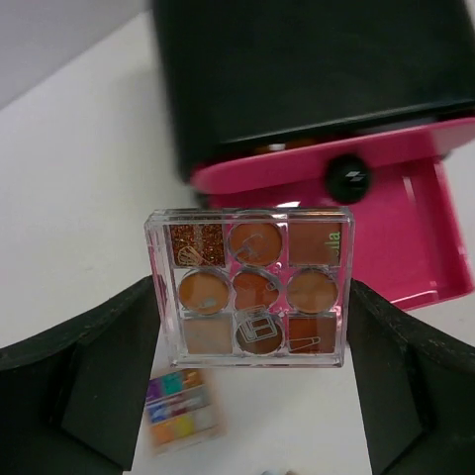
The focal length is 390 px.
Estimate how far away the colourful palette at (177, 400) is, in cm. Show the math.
True size ≈ 6.0 cm
Endpoints: (169, 373), (189, 440)
Size in the image = sqrt((189 - 169)^2 + (440 - 373)^2) = 70 px
Depth = focal length * true size / size in the image = 390 * 6.0 / 70 = 33.4 cm
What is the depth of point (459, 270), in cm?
29.4
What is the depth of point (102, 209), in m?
0.38
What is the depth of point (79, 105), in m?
0.40
